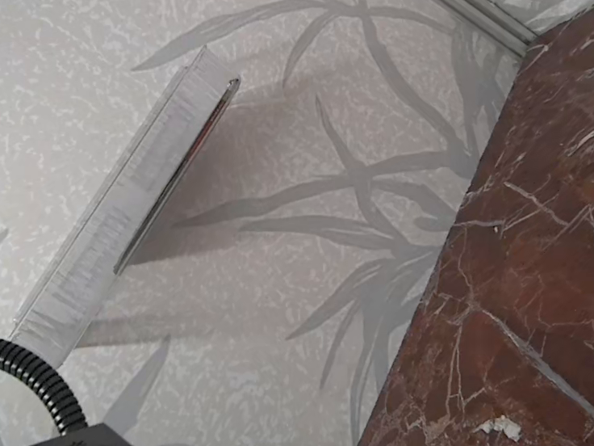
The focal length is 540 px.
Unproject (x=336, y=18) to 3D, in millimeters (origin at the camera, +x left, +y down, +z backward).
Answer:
(-53, -272, -755)

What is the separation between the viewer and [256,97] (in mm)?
718

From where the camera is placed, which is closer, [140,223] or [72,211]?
[140,223]

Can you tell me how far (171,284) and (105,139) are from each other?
188 mm

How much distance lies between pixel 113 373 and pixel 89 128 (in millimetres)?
280

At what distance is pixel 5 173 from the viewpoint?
63.2cm

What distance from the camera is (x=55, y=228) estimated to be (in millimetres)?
645

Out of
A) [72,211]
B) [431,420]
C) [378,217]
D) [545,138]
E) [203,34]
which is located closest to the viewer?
[431,420]

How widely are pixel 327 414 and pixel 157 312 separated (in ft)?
0.81

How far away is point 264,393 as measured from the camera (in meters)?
0.70

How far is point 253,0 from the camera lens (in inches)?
28.50

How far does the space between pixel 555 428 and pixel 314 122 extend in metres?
0.45

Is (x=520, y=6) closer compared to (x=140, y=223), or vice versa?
(x=140, y=223)

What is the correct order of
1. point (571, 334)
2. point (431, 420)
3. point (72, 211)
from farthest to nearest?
point (72, 211) → point (431, 420) → point (571, 334)

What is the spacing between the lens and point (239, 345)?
0.70 meters

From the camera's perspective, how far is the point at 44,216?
642 mm

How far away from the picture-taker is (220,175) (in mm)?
700

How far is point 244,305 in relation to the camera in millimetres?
700

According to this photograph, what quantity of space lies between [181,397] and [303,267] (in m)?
0.21

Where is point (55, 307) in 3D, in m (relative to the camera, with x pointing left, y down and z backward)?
(0.242, 0.077, -0.538)

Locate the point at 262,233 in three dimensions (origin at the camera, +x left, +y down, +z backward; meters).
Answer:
(0.048, 0.010, -0.711)

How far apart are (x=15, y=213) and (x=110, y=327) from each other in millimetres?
170

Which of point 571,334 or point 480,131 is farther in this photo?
point 480,131
